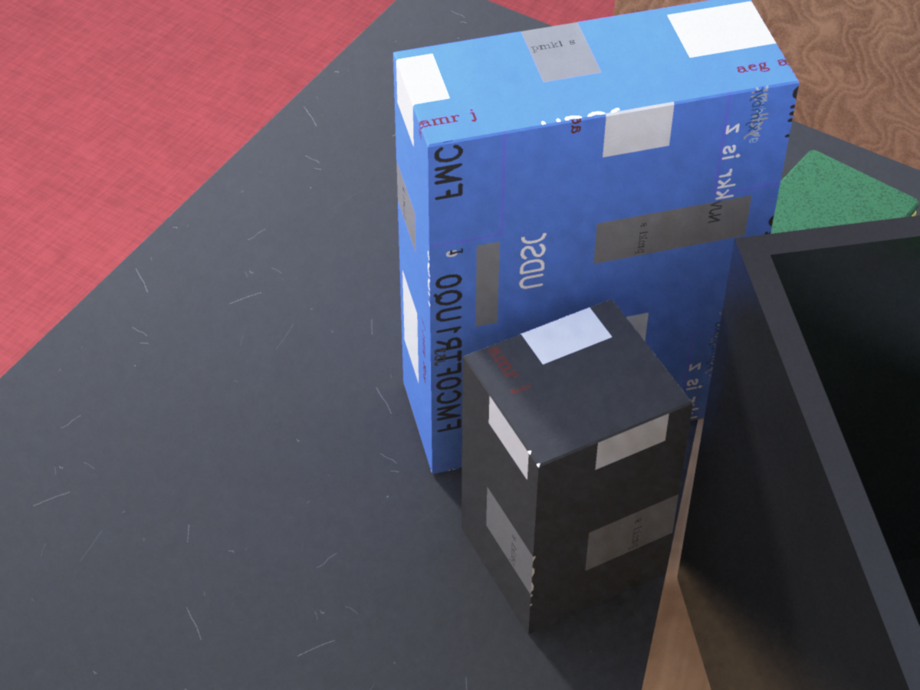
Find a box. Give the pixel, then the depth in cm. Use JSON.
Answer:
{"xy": [581, 188], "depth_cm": 73.3}

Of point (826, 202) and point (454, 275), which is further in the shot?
point (826, 202)

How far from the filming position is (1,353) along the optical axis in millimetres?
1733

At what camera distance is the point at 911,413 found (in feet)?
2.403

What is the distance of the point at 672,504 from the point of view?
775 millimetres

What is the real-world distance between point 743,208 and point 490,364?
13.2cm

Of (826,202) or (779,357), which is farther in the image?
(826,202)

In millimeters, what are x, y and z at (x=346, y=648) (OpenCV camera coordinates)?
(-50, 134, 790)

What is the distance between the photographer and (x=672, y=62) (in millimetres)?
727

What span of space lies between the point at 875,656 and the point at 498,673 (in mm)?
260

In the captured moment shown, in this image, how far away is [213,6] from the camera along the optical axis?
2.087 meters

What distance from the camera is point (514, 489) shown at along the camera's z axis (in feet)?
2.426

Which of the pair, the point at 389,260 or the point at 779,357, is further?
the point at 389,260

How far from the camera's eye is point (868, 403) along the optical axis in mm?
722

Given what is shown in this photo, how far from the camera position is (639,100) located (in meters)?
0.711

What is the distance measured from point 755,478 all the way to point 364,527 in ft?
0.763

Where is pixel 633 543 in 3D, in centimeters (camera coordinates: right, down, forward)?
(7.6, 8.7, 78.3)

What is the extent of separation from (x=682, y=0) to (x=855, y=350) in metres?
0.766
